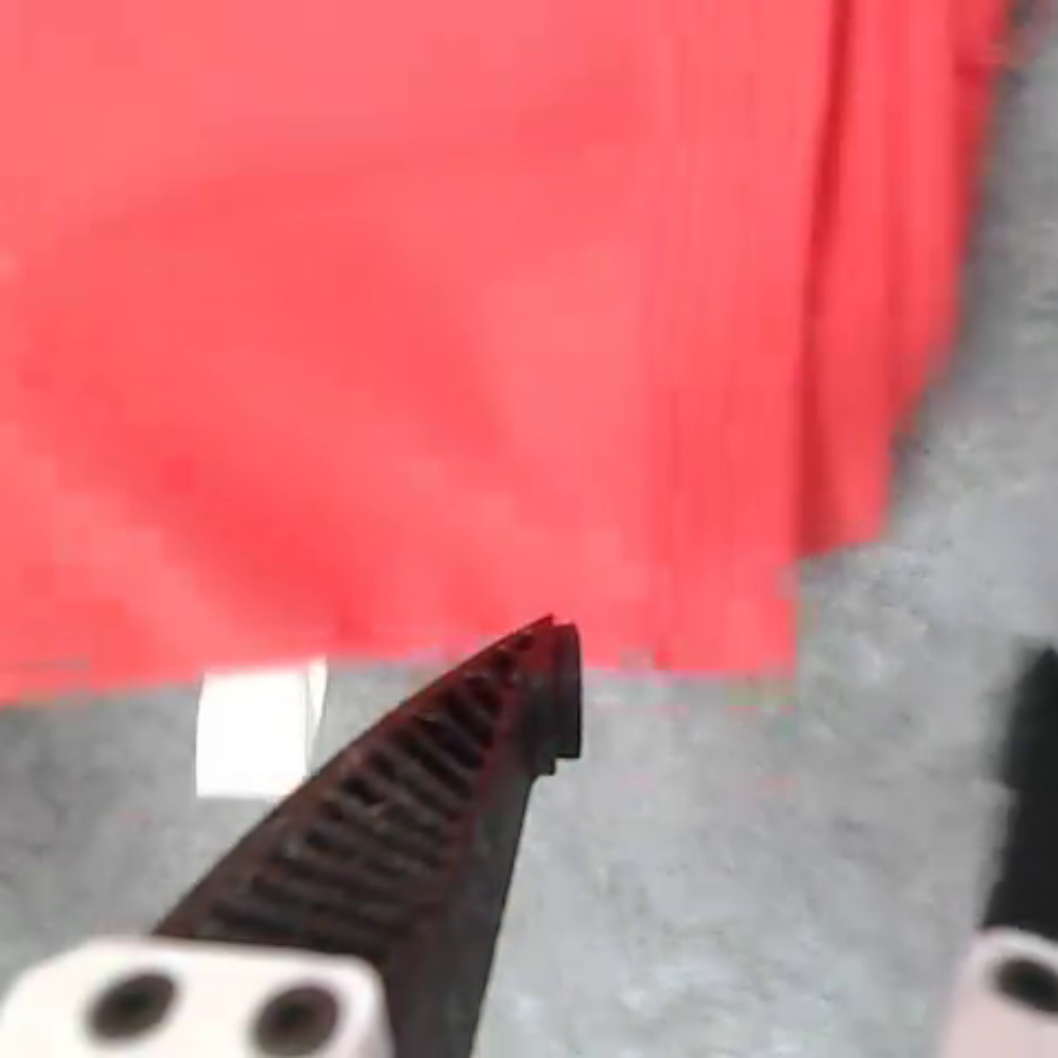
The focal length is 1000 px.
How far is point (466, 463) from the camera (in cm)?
15.7
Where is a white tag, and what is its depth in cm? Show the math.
Location: (261, 728)
Opposite edges: (197, 730), (318, 730)
Span in pixels = 318 - 197 = 121 px
Actual span ≈ 2.2 cm
Depth = focal length · actual span / span in pixels = 1000 · 2.2 / 121 = 18.2 cm
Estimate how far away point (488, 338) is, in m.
0.149
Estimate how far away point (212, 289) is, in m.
0.149
